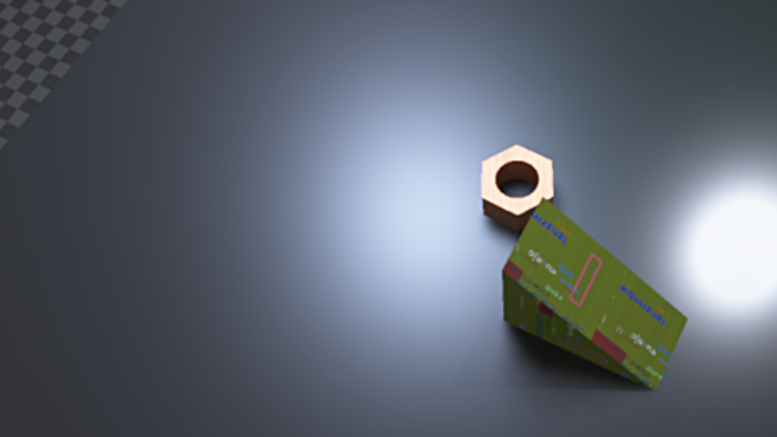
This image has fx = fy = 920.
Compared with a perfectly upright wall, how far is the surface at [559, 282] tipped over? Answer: ~53 deg
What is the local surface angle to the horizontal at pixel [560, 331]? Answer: ~90 deg
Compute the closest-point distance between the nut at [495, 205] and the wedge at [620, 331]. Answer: ~2 cm
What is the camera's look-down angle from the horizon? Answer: ~61 deg
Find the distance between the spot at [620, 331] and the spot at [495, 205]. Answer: ~10 cm
